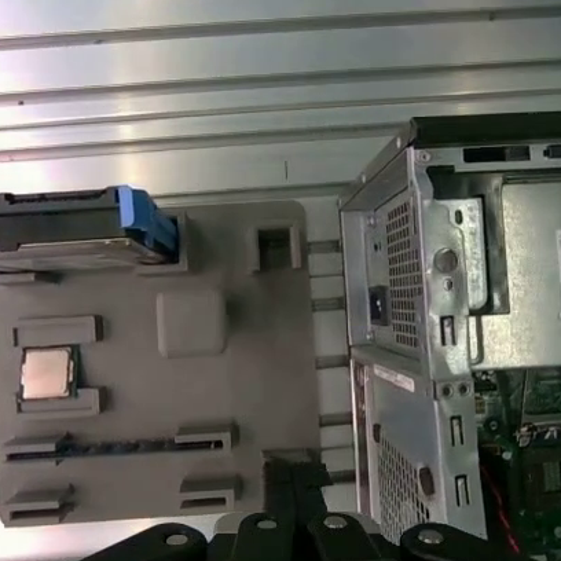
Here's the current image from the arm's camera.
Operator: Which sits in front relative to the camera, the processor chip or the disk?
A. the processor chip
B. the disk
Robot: B
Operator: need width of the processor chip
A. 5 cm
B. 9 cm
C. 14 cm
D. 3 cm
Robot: D
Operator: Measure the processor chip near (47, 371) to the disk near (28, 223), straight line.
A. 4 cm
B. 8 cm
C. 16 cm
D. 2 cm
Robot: C
